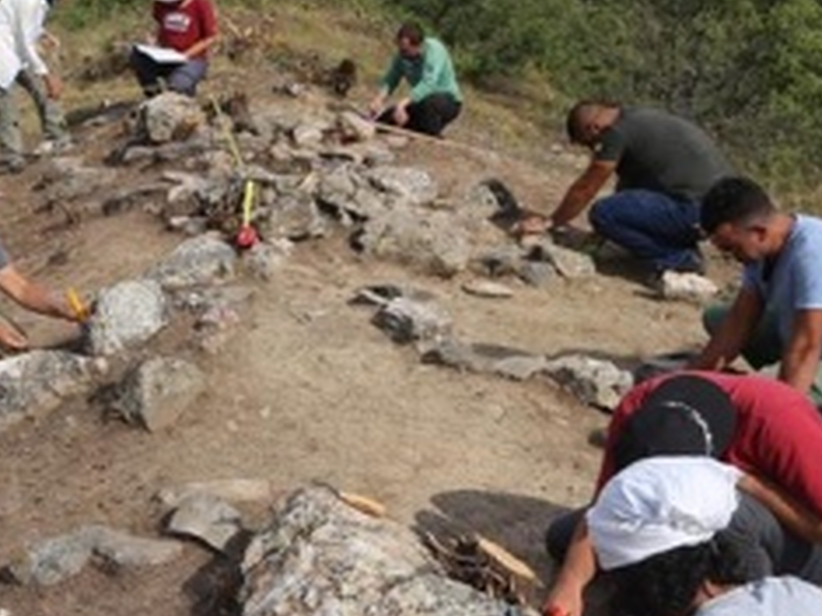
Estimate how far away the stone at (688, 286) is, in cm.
741.0
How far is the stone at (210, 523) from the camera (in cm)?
460.9
